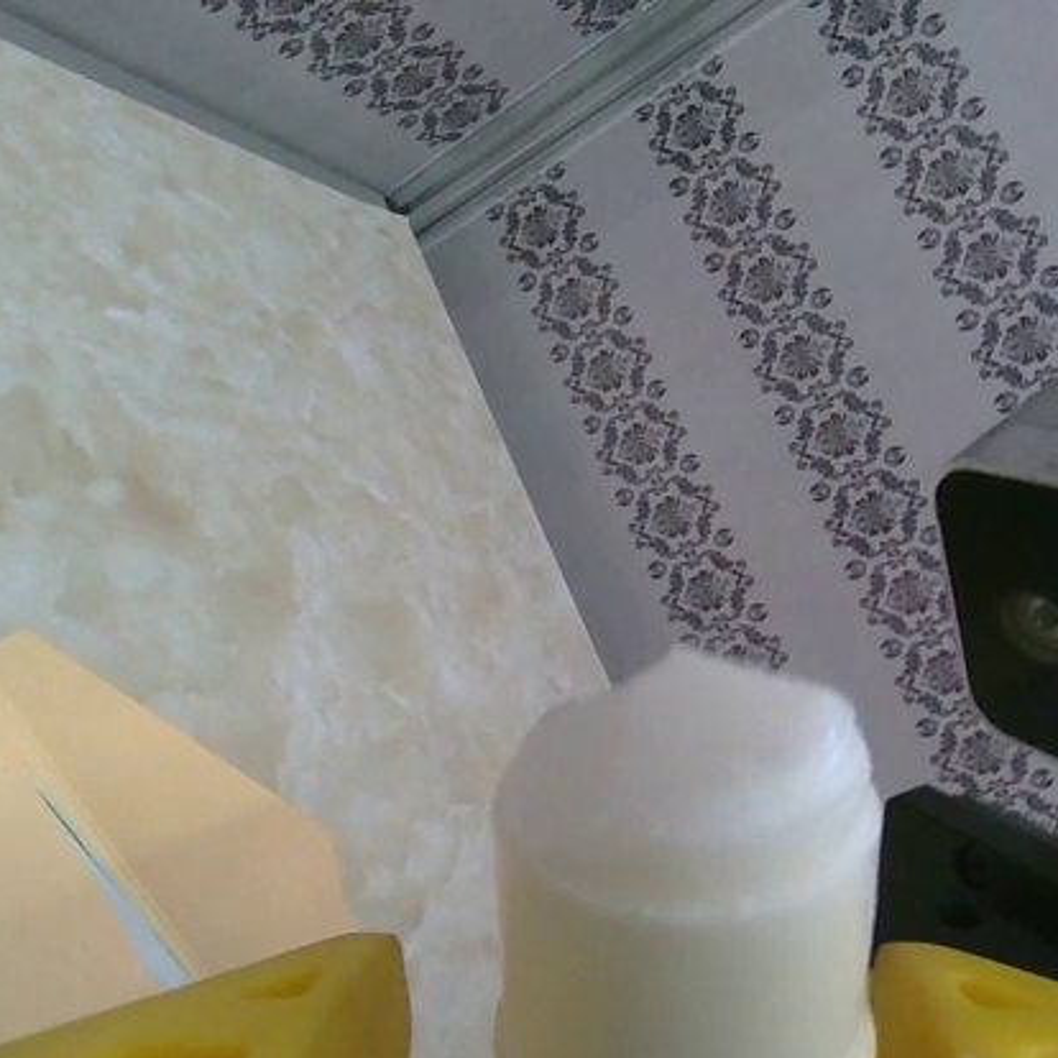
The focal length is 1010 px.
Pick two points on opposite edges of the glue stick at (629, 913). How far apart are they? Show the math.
Physical size ~ 2.2 cm
Edges: (499, 907), (872, 926)
Apparent size = sqrt((872 - 499)**2 + (926 - 907)**2) = 373 px
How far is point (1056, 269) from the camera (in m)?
0.64
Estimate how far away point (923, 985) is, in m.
0.08
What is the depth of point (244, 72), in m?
0.57
